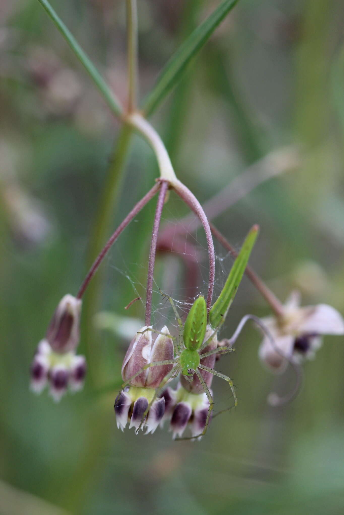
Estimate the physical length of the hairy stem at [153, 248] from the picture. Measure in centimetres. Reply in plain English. Tip to tip, the hairy stem at [153, 248] measures about 2.6 centimetres.
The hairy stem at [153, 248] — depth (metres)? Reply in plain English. The distance between the lens and the hairy stem at [153, 248] is 0.141 metres.
